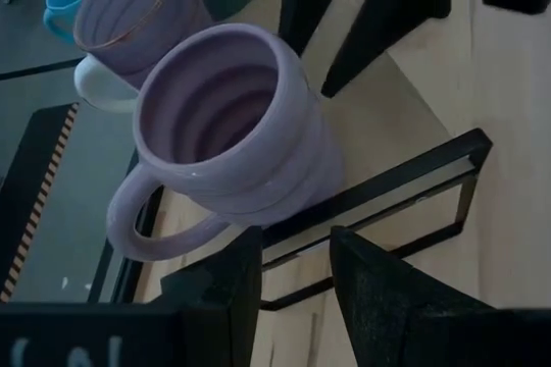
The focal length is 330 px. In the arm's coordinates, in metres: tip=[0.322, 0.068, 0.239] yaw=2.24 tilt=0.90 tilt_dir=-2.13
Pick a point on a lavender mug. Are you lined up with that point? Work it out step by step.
Lavender mug: pixel (141, 42)
Where the gripper would land if lowered straight down: (384, 317)
Offset right in the picture ≈ -0.094 m
Offset up in the picture ≈ 0.136 m
Picture right, in the arm's axes = (cos(yaw), sin(yaw)) = (cos(2.24), sin(2.24)) = (-0.620, 0.784)
Picture up, in the arm's axes = (-sin(yaw), cos(yaw)) = (-0.784, -0.620)
Move = offset right × picture right + offset up × picture up = -0.094 × (-0.620, 0.784) + 0.136 × (-0.784, -0.620) = (-0.048, -0.158) m
Goal = tip + move = (0.322, 0.068) + (-0.048, -0.158) = (0.274, -0.090) m
Distance to move = √((-0.048)² + (-0.158)²) = 0.165 m
Lined up (within 0.02 m)? 0.165 ≥ 0.02, so no
